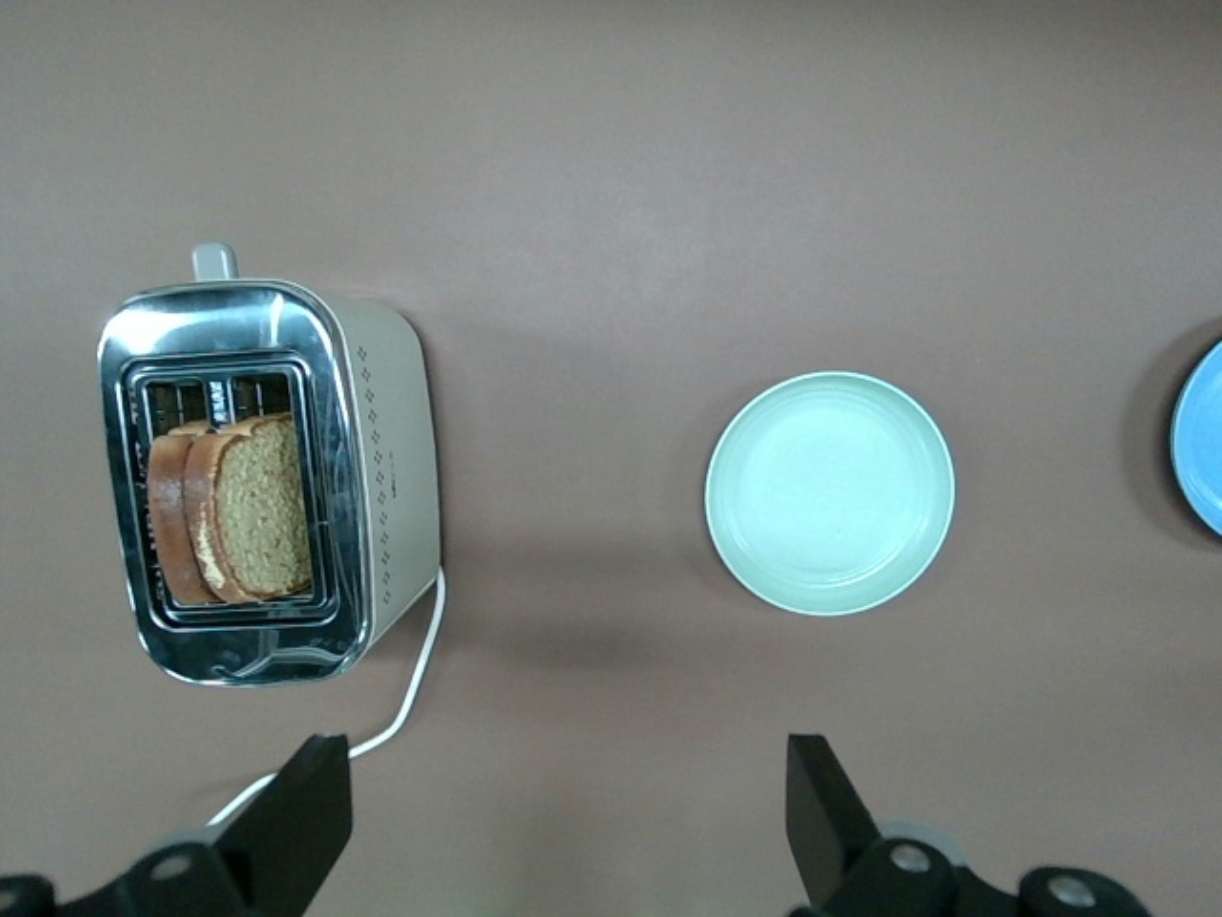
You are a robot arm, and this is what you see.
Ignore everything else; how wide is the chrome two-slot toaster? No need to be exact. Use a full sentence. The real-world width of the chrome two-slot toaster is close to 210 mm.
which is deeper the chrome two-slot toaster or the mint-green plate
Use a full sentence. Of the chrome two-slot toaster and the mint-green plate, the more distant from the viewpoint is the mint-green plate.
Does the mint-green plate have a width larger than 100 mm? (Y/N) Y.
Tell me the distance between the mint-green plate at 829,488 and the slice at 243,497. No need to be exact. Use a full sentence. The distance from the mint-green plate at 829,488 to the slice at 243,497 is 431 mm.
